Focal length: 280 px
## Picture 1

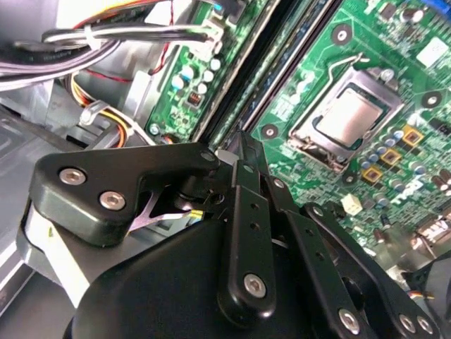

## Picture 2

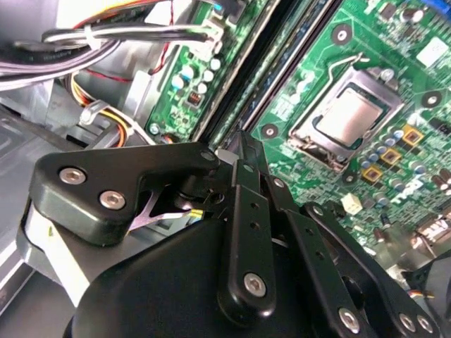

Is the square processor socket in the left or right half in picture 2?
right
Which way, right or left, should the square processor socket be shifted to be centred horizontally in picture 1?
left
